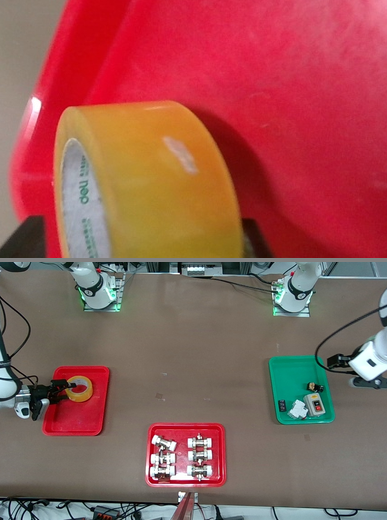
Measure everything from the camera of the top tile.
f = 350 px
How far is the tape @ (156,200) displaced sideways from the gripper fingers? In meters, please. Leave out the unit. Count left as positive.
-0.007
In this wrist-cam shot, should you move up or down to point straight at the tape @ (156,200)?
up
